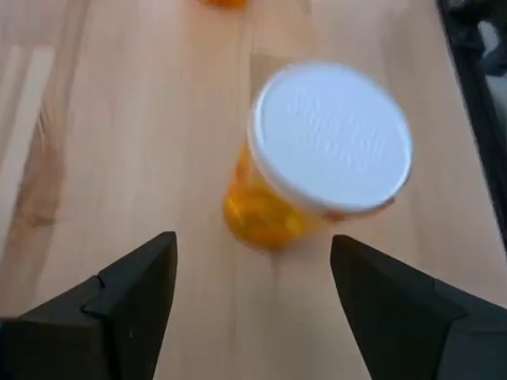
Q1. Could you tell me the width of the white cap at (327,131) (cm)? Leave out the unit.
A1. 4.9

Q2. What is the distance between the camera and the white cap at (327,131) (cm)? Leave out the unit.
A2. 9.9

